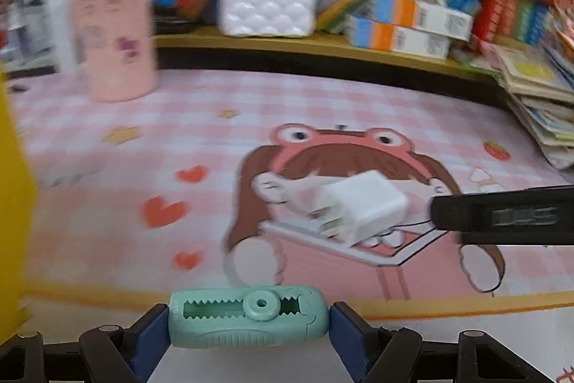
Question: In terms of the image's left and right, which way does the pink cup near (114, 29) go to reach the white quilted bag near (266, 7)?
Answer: right

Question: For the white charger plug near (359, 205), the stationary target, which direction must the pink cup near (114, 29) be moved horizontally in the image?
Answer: right

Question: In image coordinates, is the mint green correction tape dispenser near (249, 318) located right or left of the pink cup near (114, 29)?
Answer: right

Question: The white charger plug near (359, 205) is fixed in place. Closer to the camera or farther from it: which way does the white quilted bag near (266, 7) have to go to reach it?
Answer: closer

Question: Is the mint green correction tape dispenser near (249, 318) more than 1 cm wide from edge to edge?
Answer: yes

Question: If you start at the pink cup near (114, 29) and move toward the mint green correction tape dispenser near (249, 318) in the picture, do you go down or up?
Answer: down

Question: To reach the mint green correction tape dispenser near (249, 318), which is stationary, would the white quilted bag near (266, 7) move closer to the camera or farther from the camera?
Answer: closer

